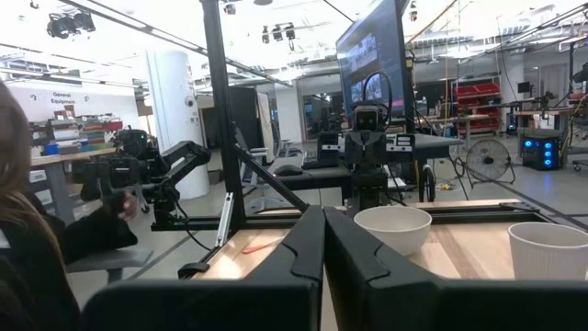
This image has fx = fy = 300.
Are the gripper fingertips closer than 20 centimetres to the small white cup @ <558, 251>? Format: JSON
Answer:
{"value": false}
